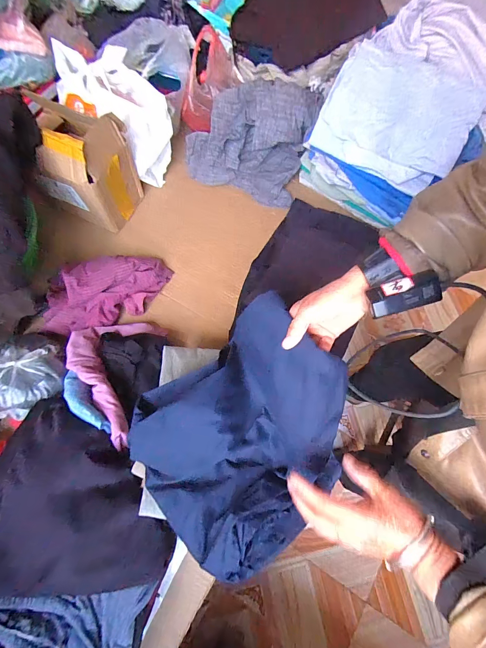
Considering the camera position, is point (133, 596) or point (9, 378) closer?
point (133, 596)

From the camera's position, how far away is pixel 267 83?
736mm

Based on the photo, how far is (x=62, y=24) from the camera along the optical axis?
0.785 meters

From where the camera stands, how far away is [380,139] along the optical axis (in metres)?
0.654

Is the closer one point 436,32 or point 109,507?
point 109,507

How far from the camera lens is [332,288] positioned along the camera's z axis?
0.362m

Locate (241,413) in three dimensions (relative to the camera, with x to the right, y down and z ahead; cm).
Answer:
(-0.3, 13.6, 46.6)

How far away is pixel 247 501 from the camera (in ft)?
1.418

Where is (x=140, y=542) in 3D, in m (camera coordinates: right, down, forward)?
(-0.156, 0.331, 0.465)

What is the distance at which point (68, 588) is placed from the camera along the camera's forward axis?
1.434 ft

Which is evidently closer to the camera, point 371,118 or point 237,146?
point 371,118

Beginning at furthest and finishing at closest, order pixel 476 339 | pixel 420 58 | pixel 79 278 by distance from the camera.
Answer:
pixel 420 58 > pixel 79 278 > pixel 476 339

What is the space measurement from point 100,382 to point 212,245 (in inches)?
16.84

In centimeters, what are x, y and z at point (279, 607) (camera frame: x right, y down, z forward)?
(11.7, 89.9, 97.7)

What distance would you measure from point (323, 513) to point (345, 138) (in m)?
0.698

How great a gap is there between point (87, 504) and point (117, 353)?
0.244 meters

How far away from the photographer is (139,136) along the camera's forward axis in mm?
728

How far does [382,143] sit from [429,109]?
110mm

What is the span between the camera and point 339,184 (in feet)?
2.397

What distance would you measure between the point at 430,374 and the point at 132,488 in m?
0.490

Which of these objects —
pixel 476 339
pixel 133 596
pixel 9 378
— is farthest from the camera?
pixel 9 378

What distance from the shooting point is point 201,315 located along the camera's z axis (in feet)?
2.328

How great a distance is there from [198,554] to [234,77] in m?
1.028
